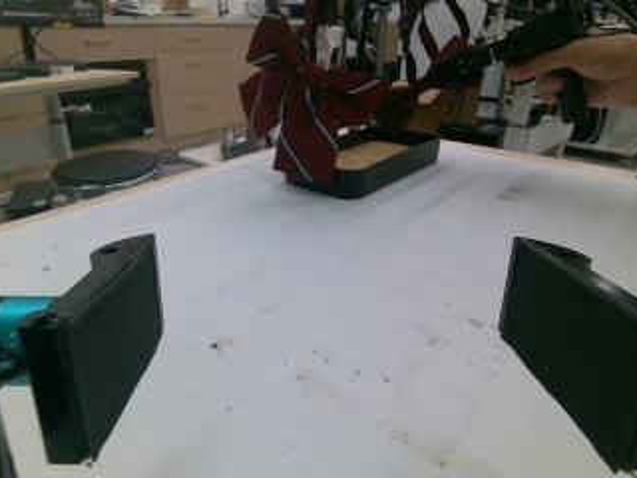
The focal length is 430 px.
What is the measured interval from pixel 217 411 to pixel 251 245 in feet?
0.52

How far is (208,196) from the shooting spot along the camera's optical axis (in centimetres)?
42.3

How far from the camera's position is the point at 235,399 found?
19.3cm

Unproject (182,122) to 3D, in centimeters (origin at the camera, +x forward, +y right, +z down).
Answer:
(285.8, -92.3, -78.7)

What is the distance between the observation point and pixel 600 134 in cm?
307.9

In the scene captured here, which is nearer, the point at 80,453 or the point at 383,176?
the point at 80,453

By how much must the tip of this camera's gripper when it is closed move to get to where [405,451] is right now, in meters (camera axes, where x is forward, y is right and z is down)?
(0.060, 0.033, 0.077)

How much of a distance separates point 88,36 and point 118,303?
272.3 centimetres

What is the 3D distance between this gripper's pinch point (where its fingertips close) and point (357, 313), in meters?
0.15

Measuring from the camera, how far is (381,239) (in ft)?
1.13

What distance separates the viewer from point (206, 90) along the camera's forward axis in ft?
9.57

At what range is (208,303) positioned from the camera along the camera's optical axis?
26.0 cm

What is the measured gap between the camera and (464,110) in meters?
2.41

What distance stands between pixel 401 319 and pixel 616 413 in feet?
0.59

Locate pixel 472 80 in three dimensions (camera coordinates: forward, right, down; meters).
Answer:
(0.489, 0.170, -0.175)

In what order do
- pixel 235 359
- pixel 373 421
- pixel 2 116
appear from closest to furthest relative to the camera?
pixel 373 421 < pixel 235 359 < pixel 2 116

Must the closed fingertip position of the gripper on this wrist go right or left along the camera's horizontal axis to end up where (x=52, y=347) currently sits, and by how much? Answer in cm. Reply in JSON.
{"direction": "left", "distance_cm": 4.0}

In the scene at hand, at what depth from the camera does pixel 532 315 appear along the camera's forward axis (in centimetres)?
9.5

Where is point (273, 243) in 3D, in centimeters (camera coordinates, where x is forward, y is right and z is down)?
(33.3, -3.5, 0.4)

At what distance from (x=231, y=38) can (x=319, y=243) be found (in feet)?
9.92

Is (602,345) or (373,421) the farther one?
(373,421)

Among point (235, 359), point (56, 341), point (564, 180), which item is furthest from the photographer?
point (564, 180)

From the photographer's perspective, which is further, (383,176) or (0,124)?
(0,124)

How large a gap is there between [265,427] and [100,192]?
115.1cm

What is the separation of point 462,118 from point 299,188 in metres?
2.21

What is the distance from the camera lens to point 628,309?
0.227 ft

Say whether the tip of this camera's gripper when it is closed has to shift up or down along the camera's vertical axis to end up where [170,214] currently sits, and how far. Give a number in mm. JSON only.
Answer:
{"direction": "up", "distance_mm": 30}
